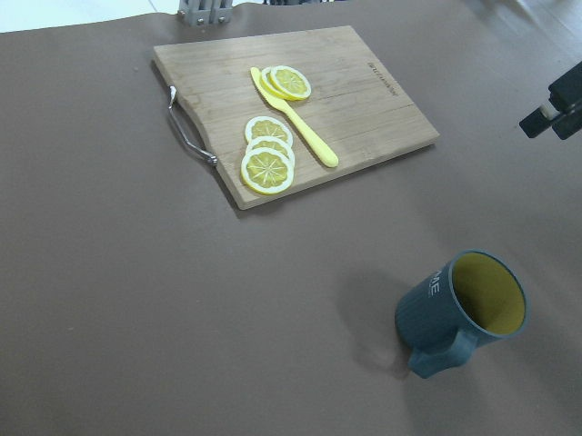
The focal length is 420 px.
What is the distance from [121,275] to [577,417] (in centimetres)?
49.2

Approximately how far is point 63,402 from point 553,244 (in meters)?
0.607

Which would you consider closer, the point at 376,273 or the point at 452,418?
the point at 452,418

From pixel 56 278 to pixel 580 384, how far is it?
21.82 inches

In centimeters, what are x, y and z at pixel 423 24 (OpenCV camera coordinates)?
(24.7, -36.7, 79.2)

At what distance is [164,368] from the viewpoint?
13.55 inches

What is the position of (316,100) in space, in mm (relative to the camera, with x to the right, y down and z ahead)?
(32, -157, 554)

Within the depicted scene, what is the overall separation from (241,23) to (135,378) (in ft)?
1.618

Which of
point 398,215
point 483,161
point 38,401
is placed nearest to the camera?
point 38,401

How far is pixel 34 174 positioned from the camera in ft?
1.291

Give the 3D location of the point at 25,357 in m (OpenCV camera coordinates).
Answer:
(-0.200, 0.103, 0.317)

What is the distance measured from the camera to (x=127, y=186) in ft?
1.375

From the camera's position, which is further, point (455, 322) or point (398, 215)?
point (398, 215)

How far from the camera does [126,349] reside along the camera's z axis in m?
0.343

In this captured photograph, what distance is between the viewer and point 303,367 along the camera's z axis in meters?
0.383

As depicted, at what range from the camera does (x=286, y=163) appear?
1.533ft

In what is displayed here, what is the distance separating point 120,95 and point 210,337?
29.1 centimetres

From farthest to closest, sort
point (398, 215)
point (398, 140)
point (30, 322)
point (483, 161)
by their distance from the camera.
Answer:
point (483, 161), point (398, 140), point (398, 215), point (30, 322)

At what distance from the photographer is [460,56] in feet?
2.543

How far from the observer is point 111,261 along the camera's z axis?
376mm

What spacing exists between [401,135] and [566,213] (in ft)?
0.955

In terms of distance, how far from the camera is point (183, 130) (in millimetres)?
477
